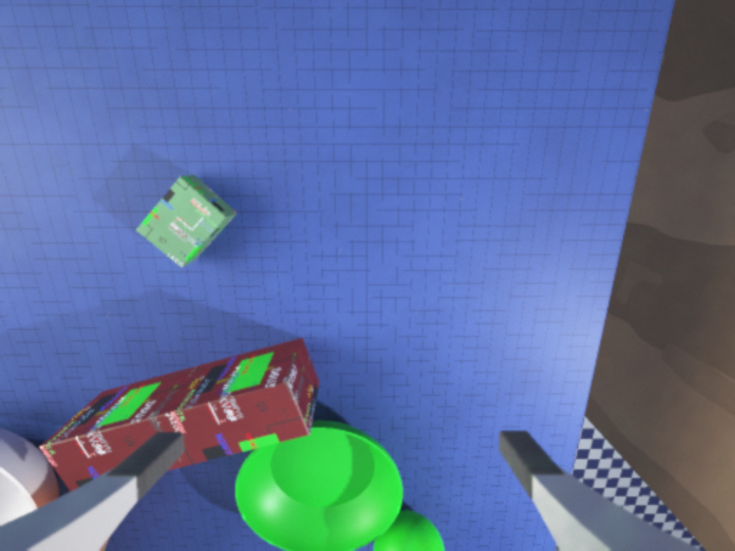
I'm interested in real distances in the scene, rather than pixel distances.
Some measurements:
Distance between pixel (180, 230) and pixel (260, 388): 0.122 m
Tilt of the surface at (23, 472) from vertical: 6°
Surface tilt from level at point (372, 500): 46°
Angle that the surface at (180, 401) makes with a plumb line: 0°
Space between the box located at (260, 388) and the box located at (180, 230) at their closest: 0.087 m
